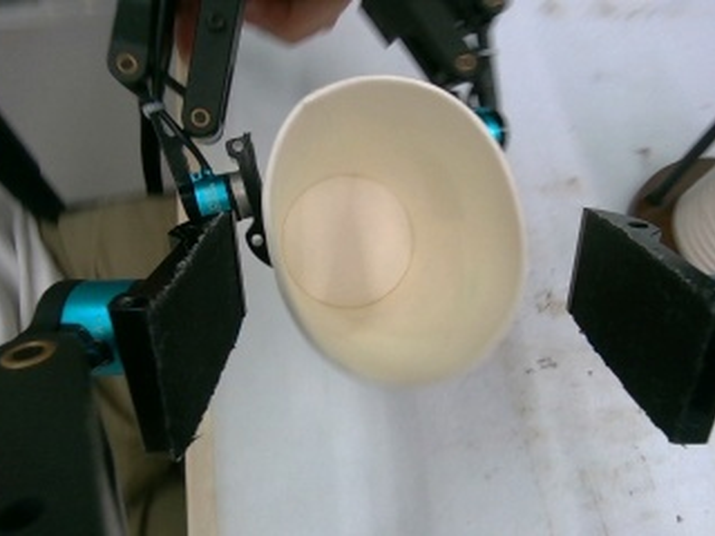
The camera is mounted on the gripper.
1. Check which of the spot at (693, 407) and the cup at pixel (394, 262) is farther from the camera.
The cup at pixel (394, 262).
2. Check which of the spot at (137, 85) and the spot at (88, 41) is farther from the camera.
The spot at (88, 41).
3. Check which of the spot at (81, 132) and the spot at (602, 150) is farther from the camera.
The spot at (81, 132).
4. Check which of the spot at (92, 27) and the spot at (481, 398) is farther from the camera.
The spot at (92, 27).
